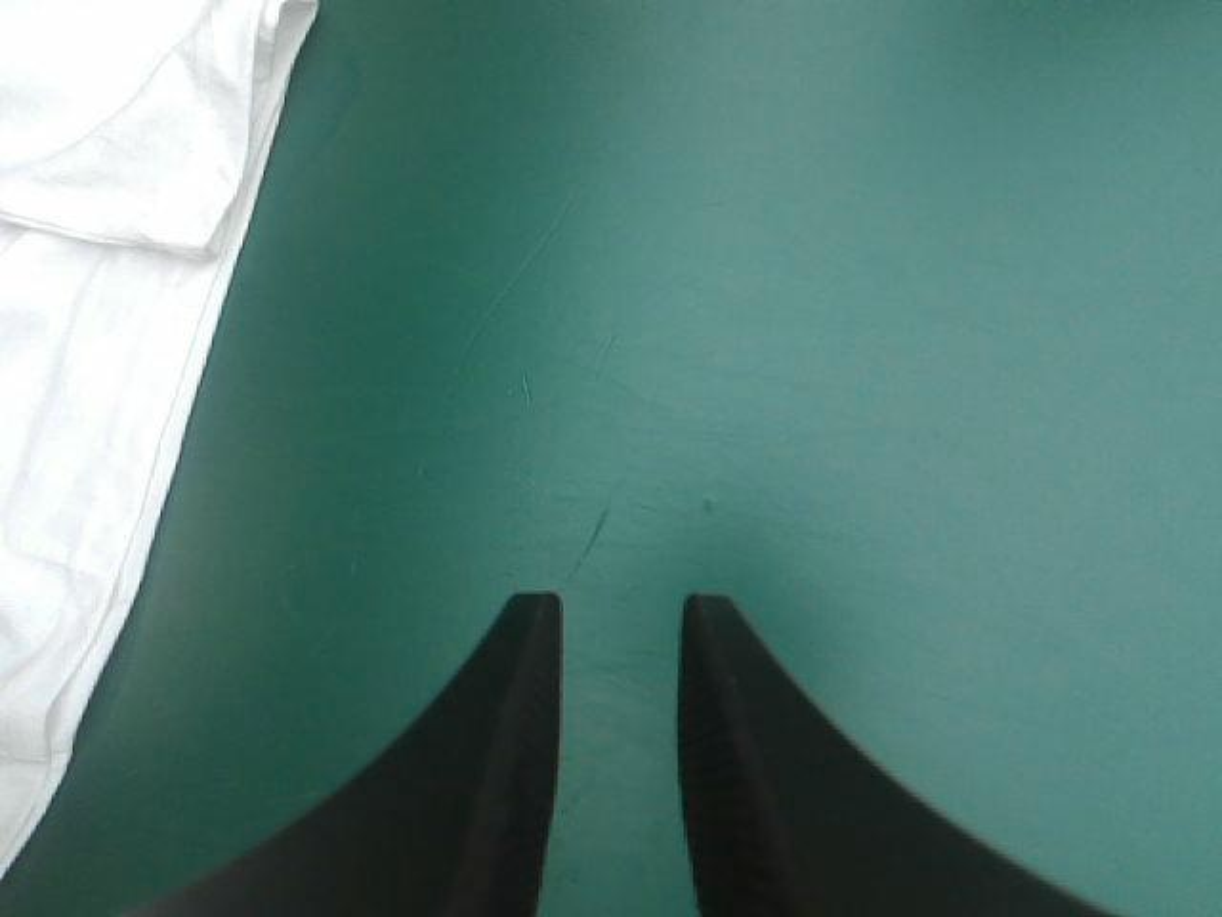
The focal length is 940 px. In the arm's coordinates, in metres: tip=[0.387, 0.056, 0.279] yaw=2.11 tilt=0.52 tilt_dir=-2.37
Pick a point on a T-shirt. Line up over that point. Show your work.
T-shirt: at (96, 251)
Spot straight below the gripper: (685, 592)
Error right in the picture ≈ -0.223 m
Error up in the picture ≈ 0.123 m
Picture right, in the arm's axes = (cos(yaw), sin(yaw)) = (cos(2.11), sin(2.11)) = (-0.513, 0.858)
Picture up, in the arm's axes = (-sin(yaw), cos(yaw)) = (-0.858, -0.513)
Move = error right × picture right + error up × picture up = -0.223 × (-0.513, 0.858) + 0.123 × (-0.858, -0.513) = (0.009, -0.254) m
Target = tip + move = (0.387, 0.056) + (0.009, -0.254) = (0.396, -0.198) m
Length of the move = √(0.009² + (-0.254)²) = 0.254 m
Lined up before the move (within 0.02 m)? 0.254 ≥ 0.02, so no
